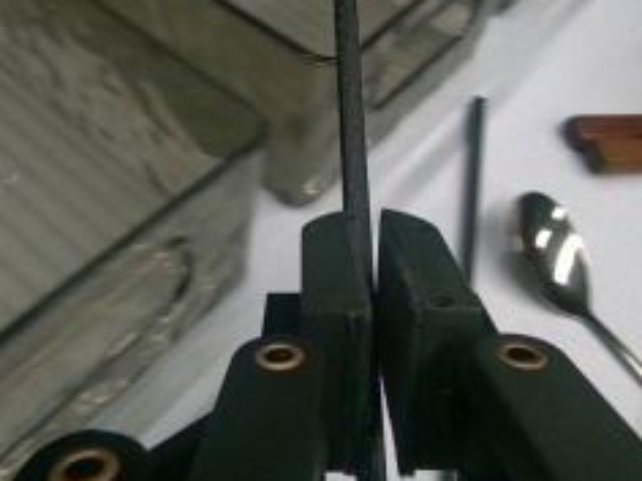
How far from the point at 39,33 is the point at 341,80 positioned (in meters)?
0.151

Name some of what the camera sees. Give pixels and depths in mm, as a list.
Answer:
- stick [349,101]: 115 mm
- metal spoon [550,254]: 228 mm

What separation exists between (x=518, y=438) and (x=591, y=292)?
20.2cm

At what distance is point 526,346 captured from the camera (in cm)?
7.2

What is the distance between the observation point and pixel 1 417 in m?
0.133

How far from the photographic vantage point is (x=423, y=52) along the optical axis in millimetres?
258

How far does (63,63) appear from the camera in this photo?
216mm

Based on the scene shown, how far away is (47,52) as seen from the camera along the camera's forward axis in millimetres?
220

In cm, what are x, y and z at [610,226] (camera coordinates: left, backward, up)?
(-12.7, -26.1, 0.6)

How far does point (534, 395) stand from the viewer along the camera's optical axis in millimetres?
64

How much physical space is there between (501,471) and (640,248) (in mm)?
227

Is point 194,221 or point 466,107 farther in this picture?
point 466,107

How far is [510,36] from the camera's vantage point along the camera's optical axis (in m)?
0.327

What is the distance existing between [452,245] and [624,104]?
14.6 cm

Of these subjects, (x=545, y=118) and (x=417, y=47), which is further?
(x=545, y=118)

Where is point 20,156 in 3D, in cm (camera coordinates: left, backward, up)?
(11.9, -23.1, 3.4)

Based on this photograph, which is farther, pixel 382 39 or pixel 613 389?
pixel 613 389

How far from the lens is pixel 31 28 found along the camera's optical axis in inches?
8.49
